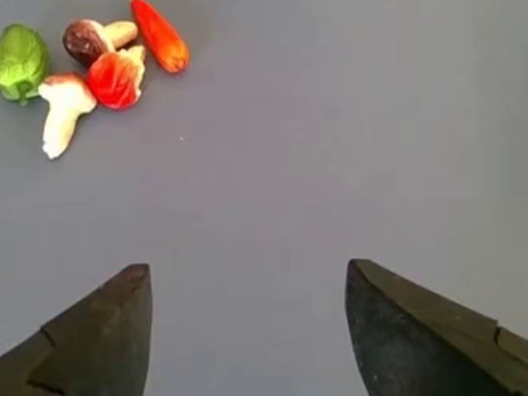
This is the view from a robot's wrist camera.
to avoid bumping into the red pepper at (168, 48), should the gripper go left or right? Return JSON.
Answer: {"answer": "right"}
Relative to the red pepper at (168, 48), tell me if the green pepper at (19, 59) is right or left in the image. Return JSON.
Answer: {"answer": "left"}
